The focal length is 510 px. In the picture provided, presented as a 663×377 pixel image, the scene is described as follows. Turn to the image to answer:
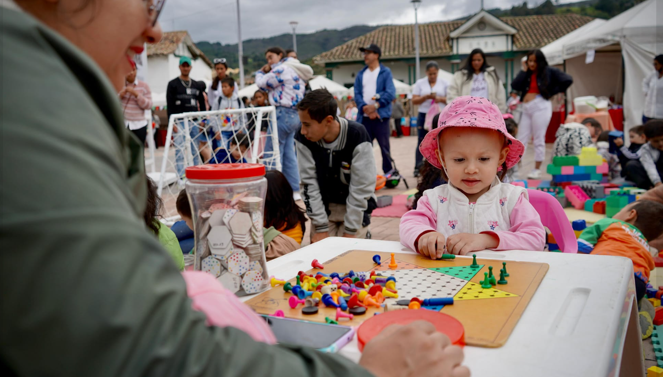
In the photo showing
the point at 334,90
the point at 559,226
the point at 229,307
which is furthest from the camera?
the point at 334,90

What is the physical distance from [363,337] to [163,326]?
552 millimetres

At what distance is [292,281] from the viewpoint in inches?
58.3

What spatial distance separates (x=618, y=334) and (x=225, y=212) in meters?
0.94

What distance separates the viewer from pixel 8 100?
479 millimetres

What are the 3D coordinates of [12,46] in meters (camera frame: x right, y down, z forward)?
(-0.32, -0.14, 0.51)

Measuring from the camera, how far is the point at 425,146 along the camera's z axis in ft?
8.13

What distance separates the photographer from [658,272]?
388 centimetres

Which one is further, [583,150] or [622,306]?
[583,150]

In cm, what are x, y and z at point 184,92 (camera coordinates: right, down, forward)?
(-221, -145, 768)

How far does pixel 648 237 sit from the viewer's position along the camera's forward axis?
3.88 m

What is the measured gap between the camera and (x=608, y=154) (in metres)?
7.55

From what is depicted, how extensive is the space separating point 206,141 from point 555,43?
11464mm

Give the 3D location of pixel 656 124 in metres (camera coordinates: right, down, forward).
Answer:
(4.10, -0.80, 6.44)

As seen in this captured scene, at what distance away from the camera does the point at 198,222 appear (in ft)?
4.44

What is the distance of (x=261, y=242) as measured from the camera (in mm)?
1390

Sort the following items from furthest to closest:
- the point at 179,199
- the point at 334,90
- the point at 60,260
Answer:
1. the point at 334,90
2. the point at 179,199
3. the point at 60,260

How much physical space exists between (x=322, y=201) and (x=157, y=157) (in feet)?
38.2

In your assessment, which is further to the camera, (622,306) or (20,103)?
(622,306)

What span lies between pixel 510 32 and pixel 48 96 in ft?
122

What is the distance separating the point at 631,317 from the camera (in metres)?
1.48

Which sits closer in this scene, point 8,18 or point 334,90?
point 8,18

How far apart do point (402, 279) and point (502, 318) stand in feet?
1.27
